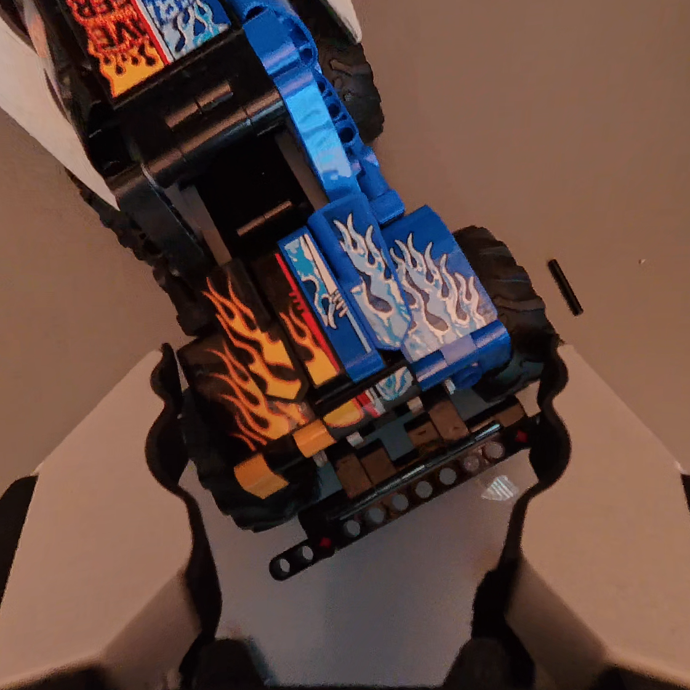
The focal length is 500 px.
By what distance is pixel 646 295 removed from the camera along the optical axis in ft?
0.607

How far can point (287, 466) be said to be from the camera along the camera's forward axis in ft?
0.391

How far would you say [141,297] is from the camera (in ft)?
0.741

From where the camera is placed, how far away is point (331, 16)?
165 mm

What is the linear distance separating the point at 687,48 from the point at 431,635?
0.251 m

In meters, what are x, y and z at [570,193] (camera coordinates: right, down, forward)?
(0.090, -0.059, 0.202)

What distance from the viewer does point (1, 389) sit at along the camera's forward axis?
226 mm

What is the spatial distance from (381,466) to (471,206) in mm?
126

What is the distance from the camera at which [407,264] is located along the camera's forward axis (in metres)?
0.118

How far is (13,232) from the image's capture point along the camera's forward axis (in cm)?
24.8

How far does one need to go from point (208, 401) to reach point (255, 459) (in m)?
0.018

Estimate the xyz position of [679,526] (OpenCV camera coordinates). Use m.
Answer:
(0.052, 0.028, 0.073)

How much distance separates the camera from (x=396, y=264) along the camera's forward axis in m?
0.118

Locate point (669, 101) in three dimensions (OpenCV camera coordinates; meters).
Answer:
(0.130, -0.096, 0.205)

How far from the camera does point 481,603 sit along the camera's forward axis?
165 mm
